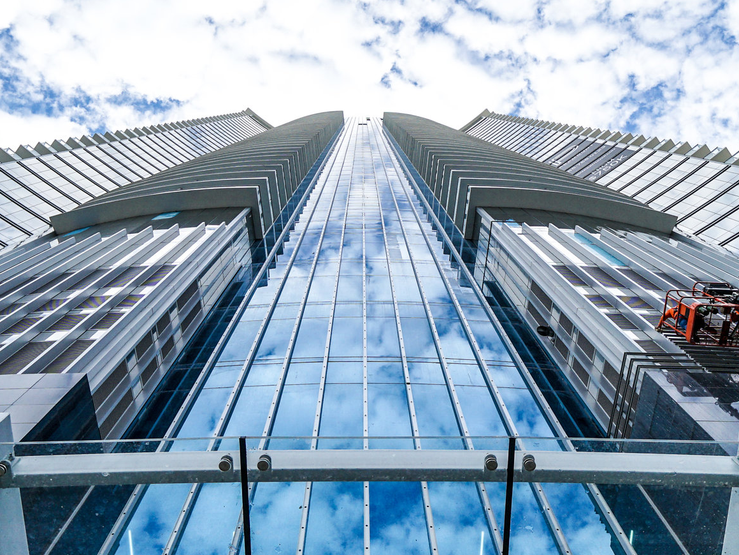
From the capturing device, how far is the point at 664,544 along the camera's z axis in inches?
290

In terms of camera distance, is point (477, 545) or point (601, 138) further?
point (601, 138)

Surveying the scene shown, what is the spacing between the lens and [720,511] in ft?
16.4

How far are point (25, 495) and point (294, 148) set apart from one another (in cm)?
4407

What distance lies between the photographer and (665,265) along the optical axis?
22.4 metres

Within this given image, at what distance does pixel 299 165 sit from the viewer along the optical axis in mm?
44707

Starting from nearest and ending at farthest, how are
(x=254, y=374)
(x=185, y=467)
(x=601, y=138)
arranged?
(x=185, y=467) → (x=254, y=374) → (x=601, y=138)

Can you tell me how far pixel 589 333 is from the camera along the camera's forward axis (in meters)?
15.2

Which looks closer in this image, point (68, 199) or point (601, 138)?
point (68, 199)

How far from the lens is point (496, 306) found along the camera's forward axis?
67.1 ft

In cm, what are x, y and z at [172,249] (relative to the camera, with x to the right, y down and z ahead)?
(-845, -144, 2136)

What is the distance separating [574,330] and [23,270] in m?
22.9

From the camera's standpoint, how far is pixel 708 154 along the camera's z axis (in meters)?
46.7

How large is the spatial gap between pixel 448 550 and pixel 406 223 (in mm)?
25347

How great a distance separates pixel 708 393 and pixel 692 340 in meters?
3.32

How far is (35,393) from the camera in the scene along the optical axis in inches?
459

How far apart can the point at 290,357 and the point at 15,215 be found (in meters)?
36.7

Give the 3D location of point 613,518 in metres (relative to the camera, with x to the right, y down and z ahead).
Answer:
(4.11, 3.93, 8.77)

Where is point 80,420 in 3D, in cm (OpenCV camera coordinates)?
(-668, 316, 1193)

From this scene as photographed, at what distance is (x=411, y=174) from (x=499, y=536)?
148ft

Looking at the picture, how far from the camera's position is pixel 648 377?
488 inches

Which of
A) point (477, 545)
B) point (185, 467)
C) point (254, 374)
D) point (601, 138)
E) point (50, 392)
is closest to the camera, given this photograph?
point (185, 467)

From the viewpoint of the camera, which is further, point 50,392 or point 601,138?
point 601,138
